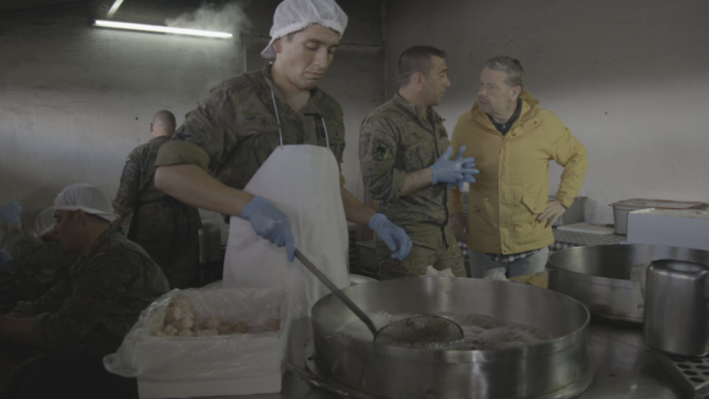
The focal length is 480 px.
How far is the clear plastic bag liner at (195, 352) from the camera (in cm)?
87.3
